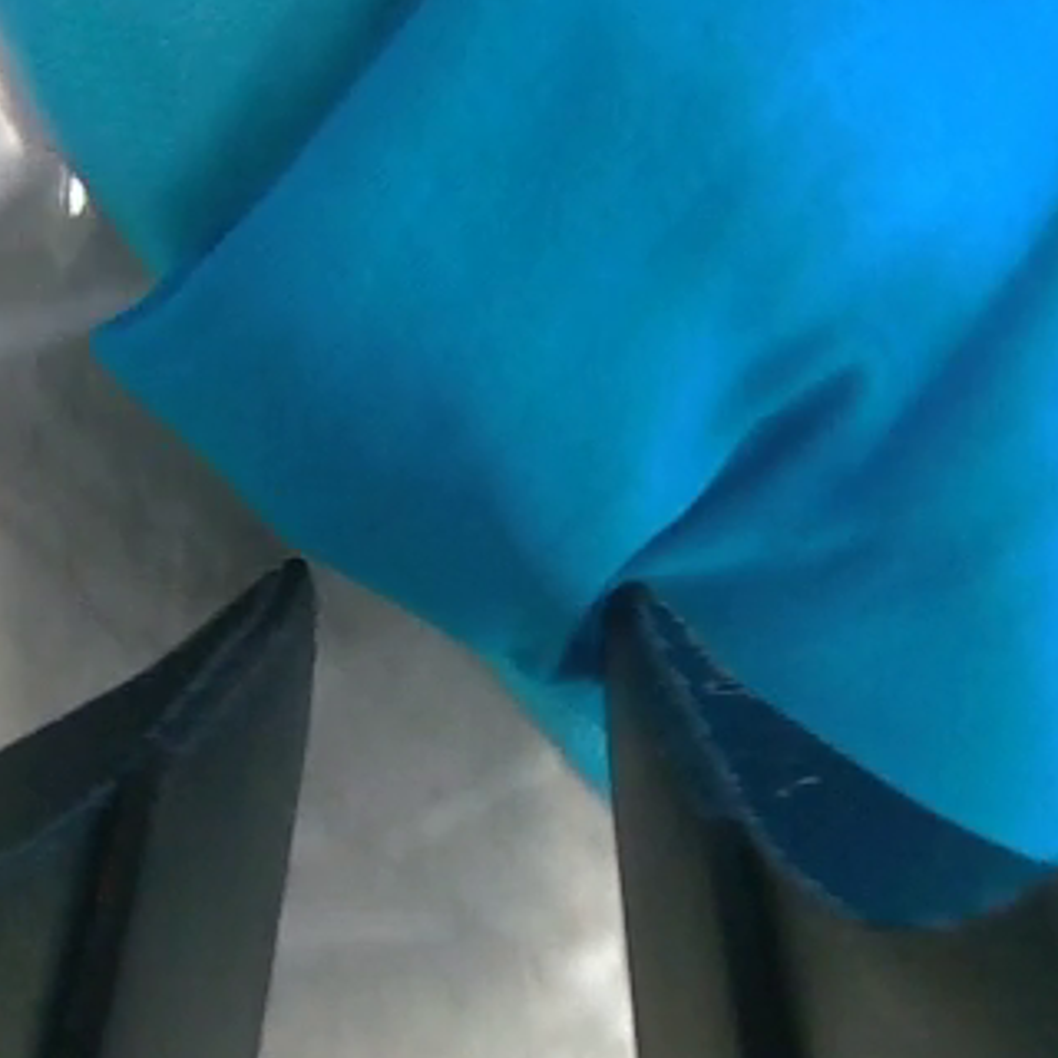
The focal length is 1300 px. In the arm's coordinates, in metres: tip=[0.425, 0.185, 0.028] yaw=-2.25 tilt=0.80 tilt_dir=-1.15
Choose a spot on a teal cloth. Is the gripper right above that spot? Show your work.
Teal cloth: pixel (943, 209)
Where the gripper would land: (447, 598)
Error right in the picture ≈ 0.058 m
Error up in the picture ≈ 0.046 m
Picture right, in the arm's axes = (cos(yaw), sin(yaw)) = (cos(-2.25), sin(-2.25)) = (-0.628, -0.778)
Picture up, in the arm's axes = (-sin(yaw), cos(yaw)) = (0.778, -0.628)
Move = error right · picture right + error up · picture up = 0.058 · (-0.628, -0.778) + 0.046 · (0.778, -0.628) = (-0.001, -0.074) m
Goal = tip + move = (0.425, 0.185) + (-0.001, -0.074) = (0.424, 0.111) m
Length of the move = √((-0.001)² + (-0.074)²) = 0.074 m
Lined up (within 0.02 m)? 0.074 ≥ 0.02, so no
